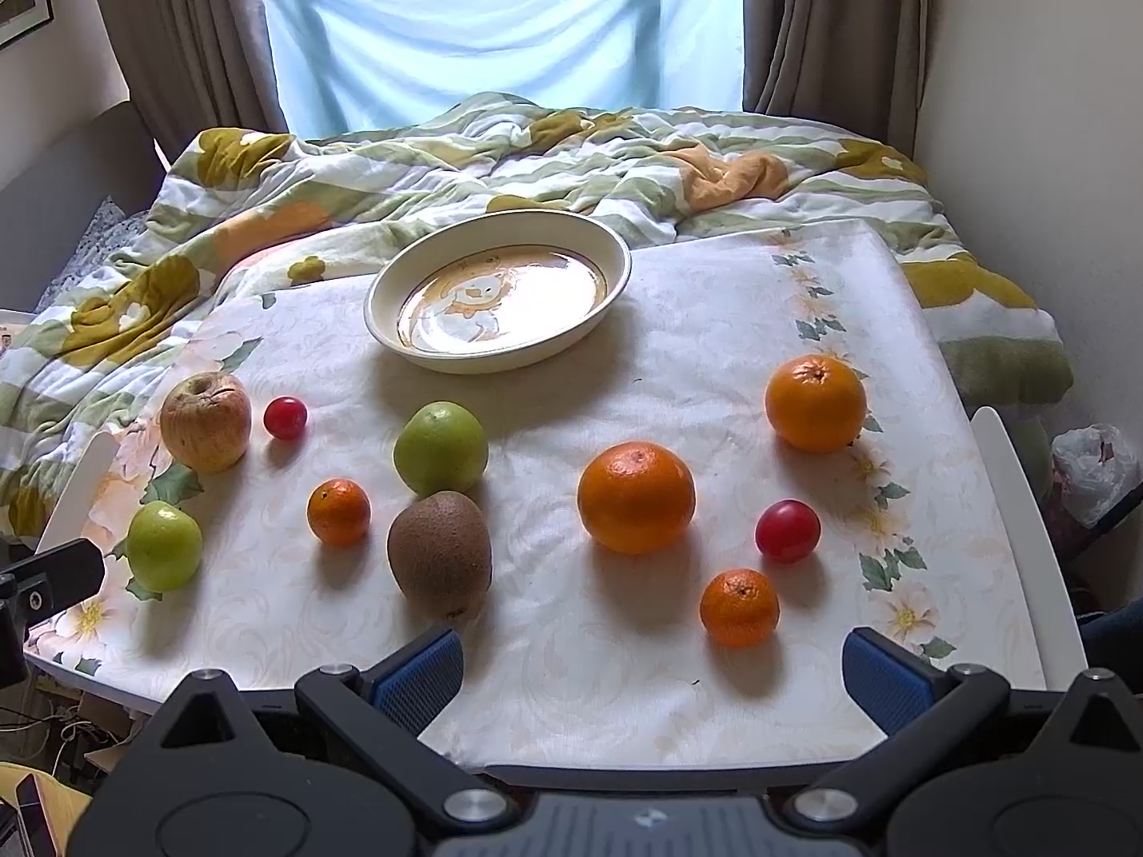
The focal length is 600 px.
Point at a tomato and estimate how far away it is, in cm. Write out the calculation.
Position in the image: (789, 532)
Endpoints: (756, 531), (820, 531)
Size in pixels = 820 - 756 = 64 px
Real size ≈ 3.1 cm
Distance = focal length × real size / size in pixels = 600 × 3.1 / 64 = 29.1 cm
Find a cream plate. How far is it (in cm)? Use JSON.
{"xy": [500, 290], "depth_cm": 42.2}
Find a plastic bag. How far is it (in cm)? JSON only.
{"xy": [1095, 464], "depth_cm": 64.0}
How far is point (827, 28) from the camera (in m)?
1.02
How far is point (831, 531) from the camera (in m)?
0.30
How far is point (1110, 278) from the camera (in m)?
0.61
